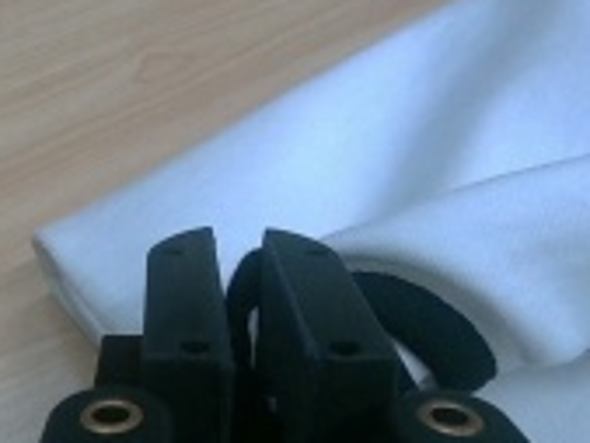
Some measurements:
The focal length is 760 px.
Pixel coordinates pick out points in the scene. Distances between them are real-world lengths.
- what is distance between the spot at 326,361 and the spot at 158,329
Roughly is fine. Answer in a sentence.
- That's roughly 19 millimetres.
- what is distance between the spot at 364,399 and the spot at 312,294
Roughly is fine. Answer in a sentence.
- That's roughly 15 millimetres.
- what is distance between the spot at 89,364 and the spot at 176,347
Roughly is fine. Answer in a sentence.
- That's roughly 81 millimetres.
